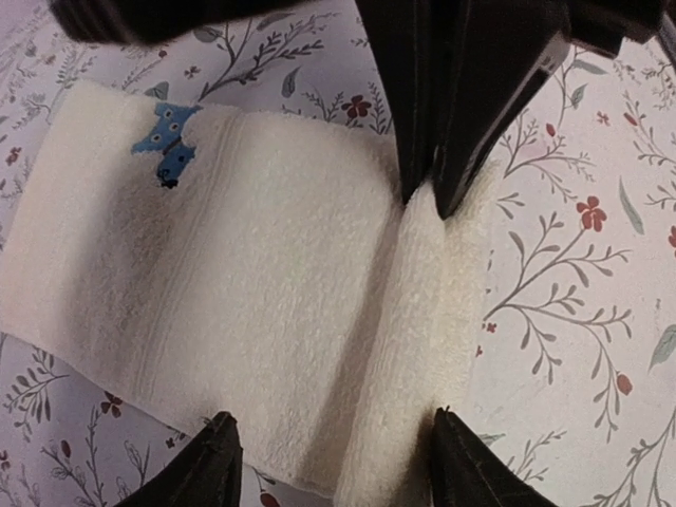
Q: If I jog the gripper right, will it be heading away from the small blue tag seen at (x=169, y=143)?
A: yes
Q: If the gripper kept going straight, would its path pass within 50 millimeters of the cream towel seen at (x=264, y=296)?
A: yes
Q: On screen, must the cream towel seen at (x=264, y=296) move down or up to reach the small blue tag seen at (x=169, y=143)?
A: up
